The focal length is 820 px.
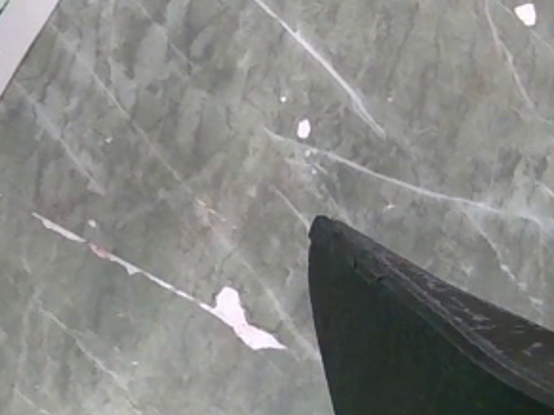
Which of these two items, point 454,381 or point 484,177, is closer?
point 454,381

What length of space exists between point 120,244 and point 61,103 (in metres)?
0.066

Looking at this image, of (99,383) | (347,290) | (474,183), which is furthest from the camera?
(474,183)

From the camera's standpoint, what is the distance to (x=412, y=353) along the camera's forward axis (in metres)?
0.107

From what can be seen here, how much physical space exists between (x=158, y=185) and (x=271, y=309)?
0.068m

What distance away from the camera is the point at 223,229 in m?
0.344

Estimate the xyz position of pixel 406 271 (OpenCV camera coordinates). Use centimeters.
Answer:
(1.7, 0.9, 12.2)

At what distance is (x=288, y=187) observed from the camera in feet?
1.148

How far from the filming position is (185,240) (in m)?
0.342

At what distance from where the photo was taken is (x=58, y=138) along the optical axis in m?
0.343

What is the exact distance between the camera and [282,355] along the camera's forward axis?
340mm

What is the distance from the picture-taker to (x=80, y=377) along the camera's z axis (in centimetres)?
33.0

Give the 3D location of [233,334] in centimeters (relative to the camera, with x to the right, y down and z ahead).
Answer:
(-1.9, 5.0, 33.9)

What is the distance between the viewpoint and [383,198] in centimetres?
35.3

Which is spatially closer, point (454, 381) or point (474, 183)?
point (454, 381)

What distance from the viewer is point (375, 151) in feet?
1.167

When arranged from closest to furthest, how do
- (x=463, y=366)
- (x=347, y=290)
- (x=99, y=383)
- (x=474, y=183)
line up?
(x=463, y=366)
(x=347, y=290)
(x=99, y=383)
(x=474, y=183)

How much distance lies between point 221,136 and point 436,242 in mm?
96

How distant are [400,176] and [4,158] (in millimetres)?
166

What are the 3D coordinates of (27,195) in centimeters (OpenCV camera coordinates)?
(-10.6, -0.5, 33.8)

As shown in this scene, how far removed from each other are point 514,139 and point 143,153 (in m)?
0.152

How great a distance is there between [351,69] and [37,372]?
0.598ft

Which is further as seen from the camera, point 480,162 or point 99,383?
point 480,162
